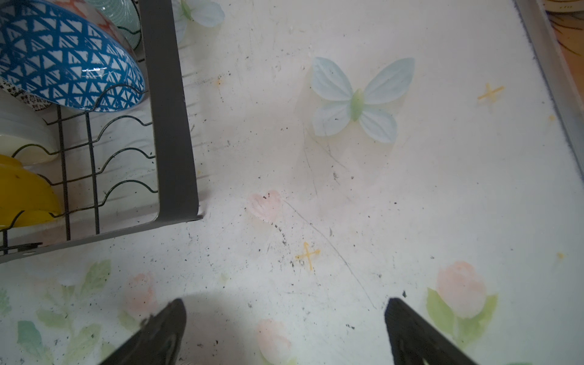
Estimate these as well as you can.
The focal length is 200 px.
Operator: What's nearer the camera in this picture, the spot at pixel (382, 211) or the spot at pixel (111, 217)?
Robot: The spot at pixel (382, 211) is closer.
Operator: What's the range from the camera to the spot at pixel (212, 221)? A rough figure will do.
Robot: Maybe 0.23 metres.
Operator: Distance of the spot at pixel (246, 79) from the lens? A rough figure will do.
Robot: 0.24 metres.
